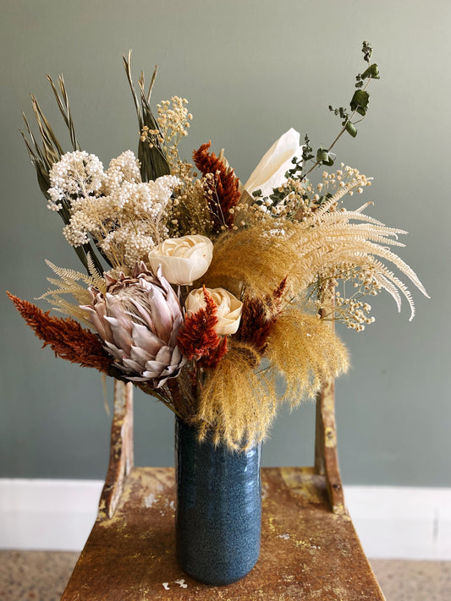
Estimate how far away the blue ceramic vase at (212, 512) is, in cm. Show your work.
Edges: (211, 441), (211, 585)
Real size ≈ 19.7 cm
Size in pixels = 585 - 441 = 144 px
Focal length ≈ 490 px
Distance from the camera = focal length · real size / size in pixels = 490 · 19.7 / 144 = 67.0 cm
